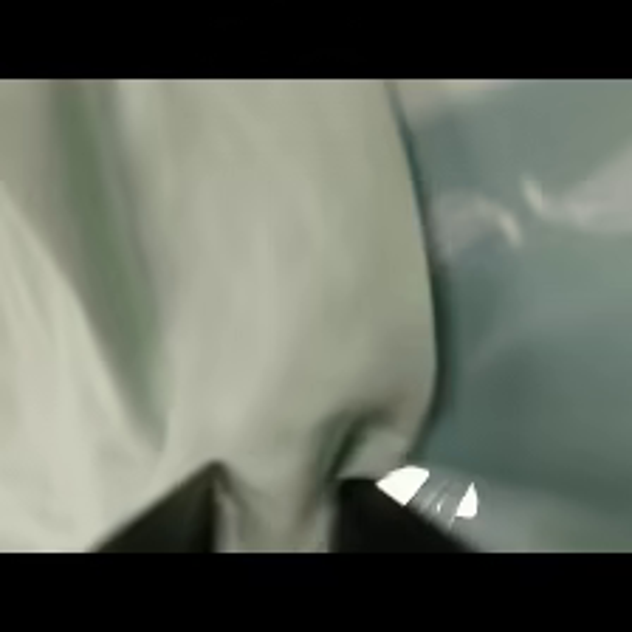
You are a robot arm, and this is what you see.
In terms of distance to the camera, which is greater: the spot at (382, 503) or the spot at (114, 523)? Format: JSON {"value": "spot at (114, 523)"}
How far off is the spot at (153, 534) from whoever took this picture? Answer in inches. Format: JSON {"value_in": 5}
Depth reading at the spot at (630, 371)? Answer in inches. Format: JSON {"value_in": 4}
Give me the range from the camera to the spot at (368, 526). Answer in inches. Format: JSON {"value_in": 6}
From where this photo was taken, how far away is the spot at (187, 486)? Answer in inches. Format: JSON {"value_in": 7}
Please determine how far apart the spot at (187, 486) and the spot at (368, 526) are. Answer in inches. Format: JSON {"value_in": 2}
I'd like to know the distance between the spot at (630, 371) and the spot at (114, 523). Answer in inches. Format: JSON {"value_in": 7}
